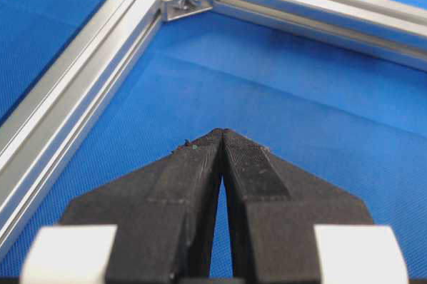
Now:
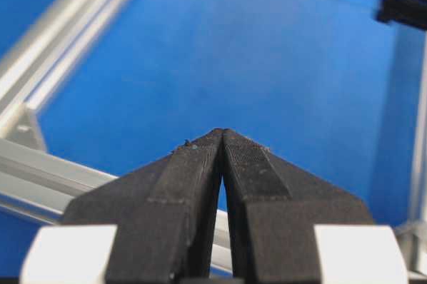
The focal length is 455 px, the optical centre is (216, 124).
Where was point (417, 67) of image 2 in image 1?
out of view
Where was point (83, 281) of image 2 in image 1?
on the gripper
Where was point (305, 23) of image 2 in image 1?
[347, 171]
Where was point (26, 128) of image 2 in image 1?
out of view
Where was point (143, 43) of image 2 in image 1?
hidden
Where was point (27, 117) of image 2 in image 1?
out of view
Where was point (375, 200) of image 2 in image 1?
out of view
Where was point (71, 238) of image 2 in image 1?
on the gripper
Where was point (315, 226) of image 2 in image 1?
on the gripper
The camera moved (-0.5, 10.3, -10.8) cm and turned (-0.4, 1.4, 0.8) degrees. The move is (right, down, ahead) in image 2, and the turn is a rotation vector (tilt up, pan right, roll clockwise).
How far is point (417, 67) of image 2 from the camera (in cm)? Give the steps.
In image 1: out of view, so can't triangulate
Estimated depth ≈ 33.7 cm
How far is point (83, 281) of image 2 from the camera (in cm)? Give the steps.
In image 1: it moves with the camera, so can't triangulate
Estimated depth ≈ 6.1 cm
